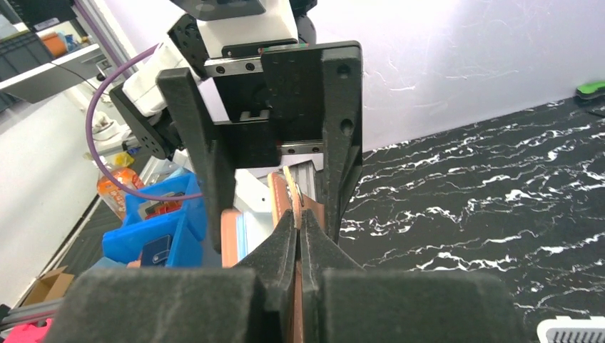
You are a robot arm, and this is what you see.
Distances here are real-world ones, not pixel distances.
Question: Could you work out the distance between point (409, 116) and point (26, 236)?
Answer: around 2464 mm

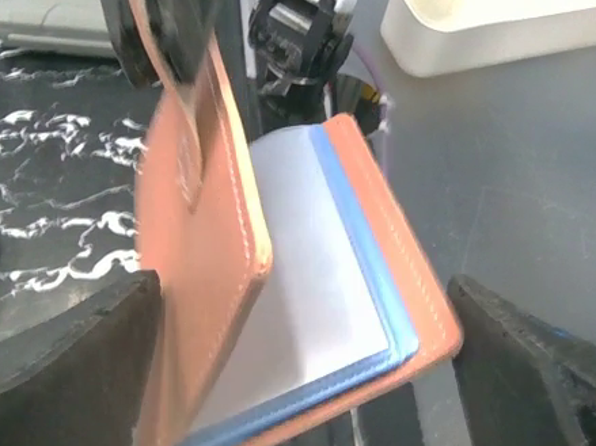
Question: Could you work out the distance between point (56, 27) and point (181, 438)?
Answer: around 559 mm

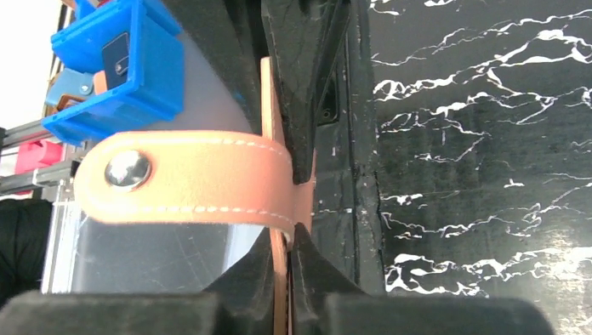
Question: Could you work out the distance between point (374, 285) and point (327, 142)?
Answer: around 181 mm

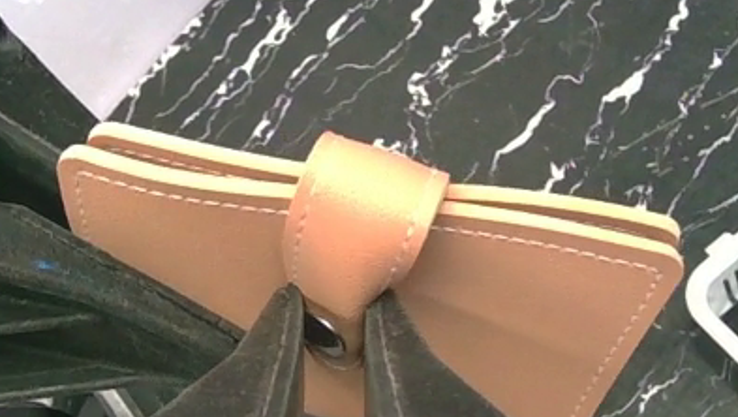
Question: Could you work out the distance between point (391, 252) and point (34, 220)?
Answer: around 64 mm

